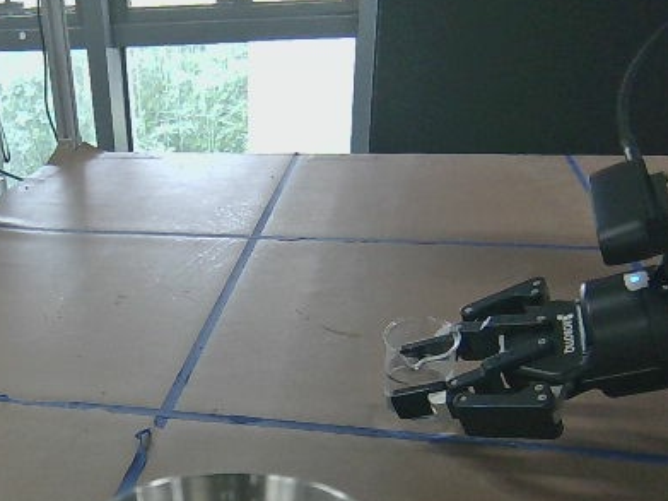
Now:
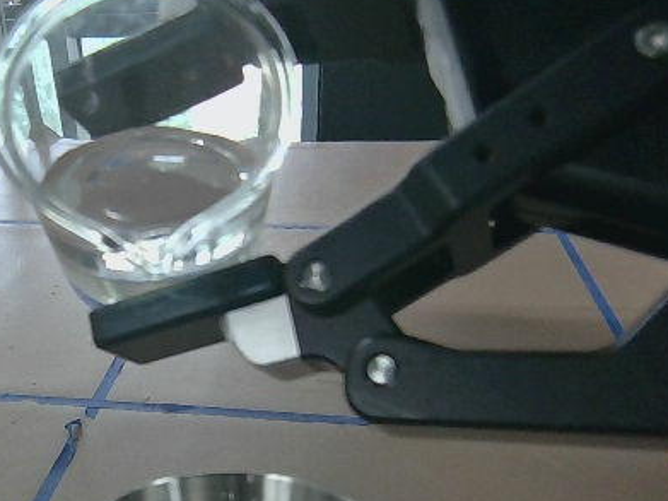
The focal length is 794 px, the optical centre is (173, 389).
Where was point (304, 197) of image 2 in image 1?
[364, 209]
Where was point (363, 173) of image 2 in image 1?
[420, 185]
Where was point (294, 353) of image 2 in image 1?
moved
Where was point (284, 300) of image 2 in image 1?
moved
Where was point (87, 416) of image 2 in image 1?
[157, 425]
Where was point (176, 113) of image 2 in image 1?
moved
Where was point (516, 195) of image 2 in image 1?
moved
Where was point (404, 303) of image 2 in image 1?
moved
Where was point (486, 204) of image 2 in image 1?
moved
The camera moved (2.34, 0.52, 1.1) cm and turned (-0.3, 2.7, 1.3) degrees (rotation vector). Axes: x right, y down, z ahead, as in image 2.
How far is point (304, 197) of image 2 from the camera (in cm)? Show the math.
In image 1: (364, 209)
Lens distortion: small
Without the rotation = (364, 209) rotated by (0.3, -2.7, -1.3) degrees = (321, 203)
Disparity in x = 321 - 304 = 17 px
Pixels from centre = 321 - 173 = 148 px
Depth = (focal length · move right - pixels from centre · move ahead) / disparity = (794 · 2.34 - 148 · 1.1) / 17 = (1857.96 - 162.8) / 17 = 1695.16 / 17 = 99.7 cm
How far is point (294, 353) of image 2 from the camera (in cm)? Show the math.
In image 1: it moved, so can't triangulate
Depth ≈ 13.9 cm
